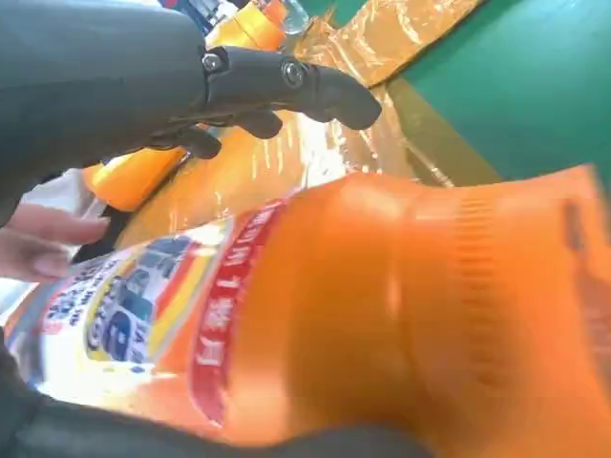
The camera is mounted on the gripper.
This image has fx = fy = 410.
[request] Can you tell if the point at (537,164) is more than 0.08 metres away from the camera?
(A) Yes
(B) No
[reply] A
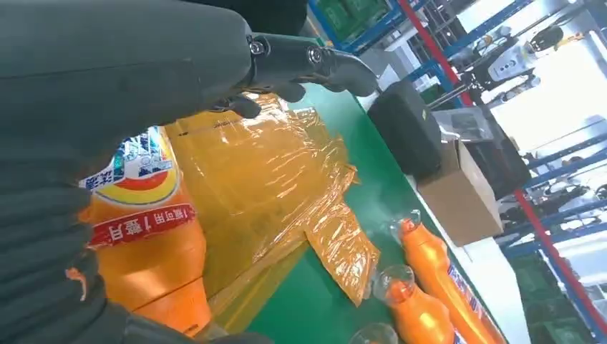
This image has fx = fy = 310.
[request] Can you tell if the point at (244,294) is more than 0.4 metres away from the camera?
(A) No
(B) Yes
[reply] A
